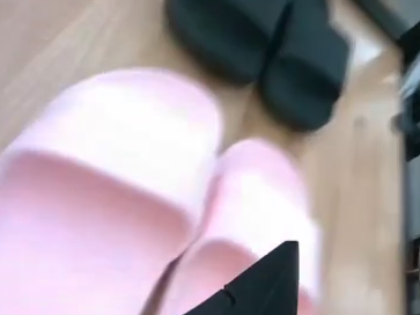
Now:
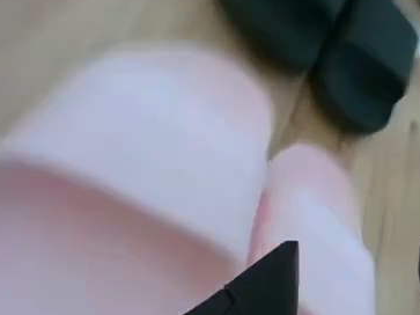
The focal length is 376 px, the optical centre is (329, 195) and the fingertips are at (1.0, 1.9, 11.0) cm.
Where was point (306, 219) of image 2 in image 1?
[256, 198]
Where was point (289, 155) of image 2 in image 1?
[240, 148]
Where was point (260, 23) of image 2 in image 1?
[207, 47]
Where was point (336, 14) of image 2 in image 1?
[271, 34]
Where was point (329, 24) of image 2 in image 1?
[267, 43]
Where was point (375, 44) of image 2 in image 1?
[308, 56]
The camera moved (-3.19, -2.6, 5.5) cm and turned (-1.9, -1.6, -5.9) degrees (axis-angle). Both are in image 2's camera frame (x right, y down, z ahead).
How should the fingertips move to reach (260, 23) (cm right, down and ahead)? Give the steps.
In image 1: (207, 47)
Lens distortion: small
Corrected for the turn = (207, 47) rotated by (1.9, 1.6, 5.9) degrees = (233, 22)
Parallax in x = 233 - 260 = -27 px
Pixels from centre = 233 - 329 = -96 px
Depth = (focal length · move right - pixels from centre · move ahead) / parallax = (376 · (-3.19) - (-96) · 5.5) / (-27) = (-1199.44 - (-528)) / (-27) = -671.44 / (-27) = 24.9 cm
Right of the camera = (x - centre x) · depth / focal length = (260 - 329) · 24.9 / 376 = -4.6 cm
Down from the camera = (y - centre y) · depth / focal length = (23 - 195) · 24.9 / 376 = -11.4 cm
From the fingertips = (right, down, depth) - fingertips = (-4.6, -11.4, 24.9) - (1.0, 1.9, 11.0) = (-5.6, -13.3, 13.9) cm
Between the fingers? no
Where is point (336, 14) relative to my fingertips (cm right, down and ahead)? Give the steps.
In image 1: (271, 34)
Lens distortion: small
Corrected for the turn = (271, 34) rotated by (1.9, 1.6, 5.9) degrees = (299, 15)
Parallax in x = 299 - 336 = -37 px
Pixels from centre = 299 - 329 = -30 px
Depth = (focal length · move right - pixels from centre · move ahead) / parallax = (376 · (-3.19) - (-30) · 5.5) / (-37) = (-1199.44 - (-165)) / (-37) = -1034.44 / (-37) = 28.0 cm
Right of the camera = (x - centre x) · depth / focal length = (336 - 329) · 28.0 / 376 = 0.5 cm
Down from the camera = (y - centre y) · depth / focal length = (14 - 195) · 28.0 / 376 = -13.5 cm
From the fingertips = (right, down, depth) - fingertips = (0.5, -13.5, 28.0) - (1.0, 1.9, 11.0) = (-0.5, -15.4, 17.0) cm
Between the fingers? no
